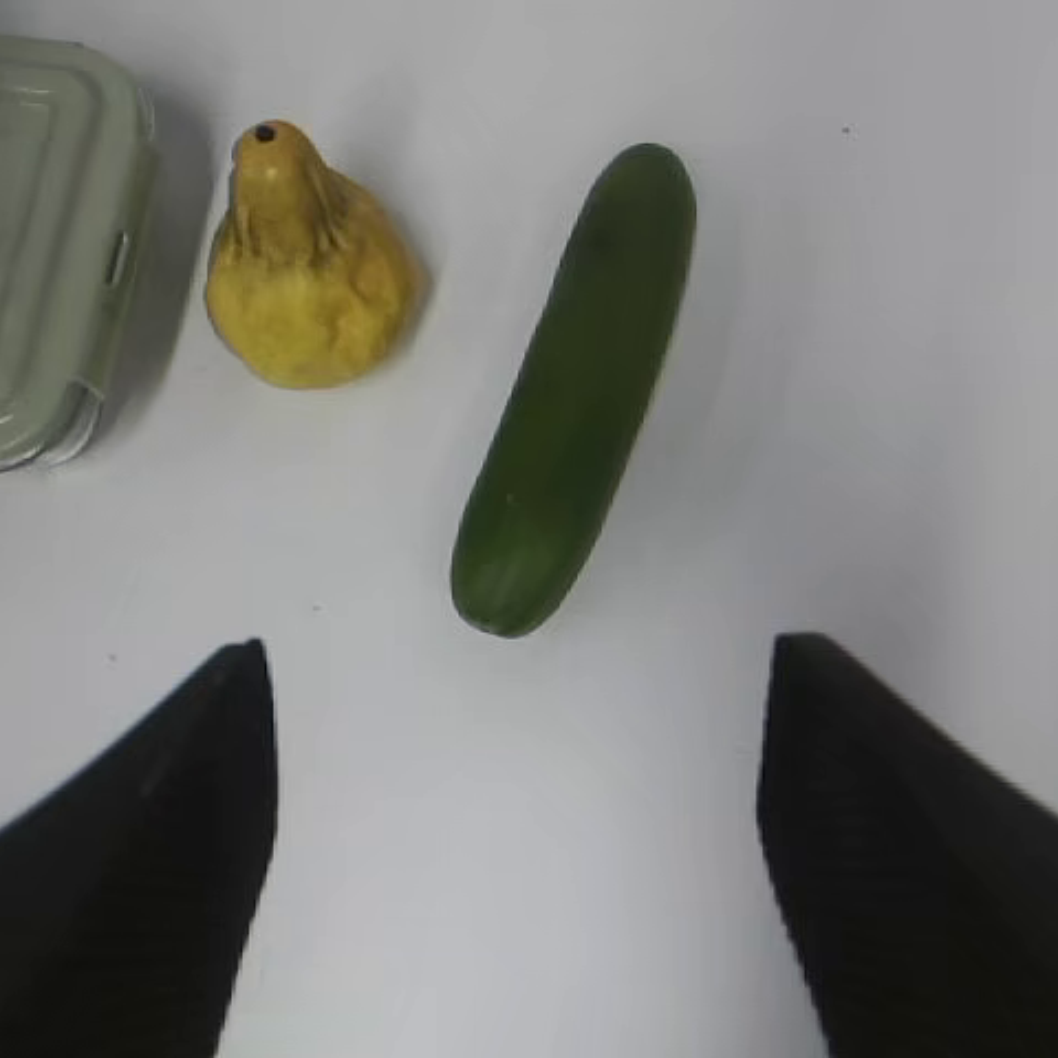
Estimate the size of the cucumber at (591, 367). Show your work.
True size ≈ 17.5 cm
Edges: (489, 633), (673, 154)
Size in the image = √((673 − 489)² + (633 − 154)²) = 513 px
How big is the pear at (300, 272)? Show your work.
True size ≈ 6.6 cm
Edges: (227, 208), (391, 352)
Size in the image = √((391 − 227)² + (352 − 208)²) = 218 px
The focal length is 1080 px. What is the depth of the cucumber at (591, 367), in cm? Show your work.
Depth = focal length × true size ÷ size in the image = 1080 × 17.5 ÷ 513 = 36.8 cm
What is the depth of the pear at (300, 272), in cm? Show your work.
Depth = focal length × true size ÷ size in the image = 1080 × 6.6 ÷ 218 = 32.7 cm
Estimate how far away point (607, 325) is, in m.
0.348
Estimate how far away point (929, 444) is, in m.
0.371
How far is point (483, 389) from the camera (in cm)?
38.4
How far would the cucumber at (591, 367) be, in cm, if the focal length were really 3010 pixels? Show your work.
Depth = focal length × true size ÷ size in the image = 3010 × 17.5 ÷ 513 = 102.7 cm
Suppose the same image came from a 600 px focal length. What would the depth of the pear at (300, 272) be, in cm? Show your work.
Depth = focal length × true size ÷ size in the image = 600 × 6.6 ÷ 218 = 18.2 cm
